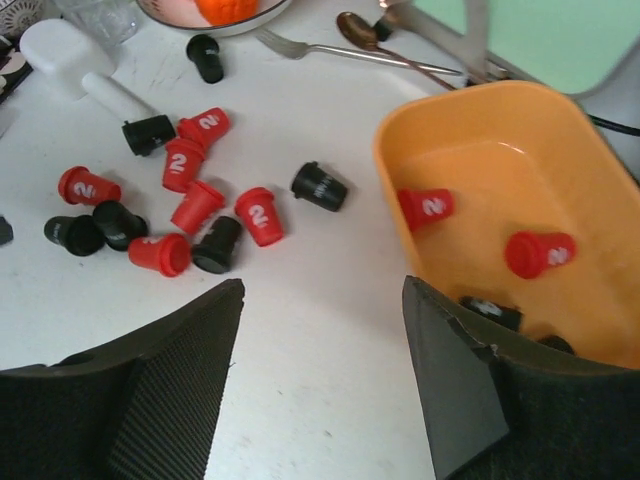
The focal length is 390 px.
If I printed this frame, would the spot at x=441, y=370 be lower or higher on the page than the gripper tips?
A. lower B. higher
A
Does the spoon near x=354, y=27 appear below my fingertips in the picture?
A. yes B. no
B
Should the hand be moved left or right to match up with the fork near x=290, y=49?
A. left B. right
A
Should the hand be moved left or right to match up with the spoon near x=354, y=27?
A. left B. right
B
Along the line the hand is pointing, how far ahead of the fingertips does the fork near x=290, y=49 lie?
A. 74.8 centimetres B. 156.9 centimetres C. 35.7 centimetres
C
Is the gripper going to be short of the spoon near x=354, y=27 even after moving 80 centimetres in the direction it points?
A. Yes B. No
B
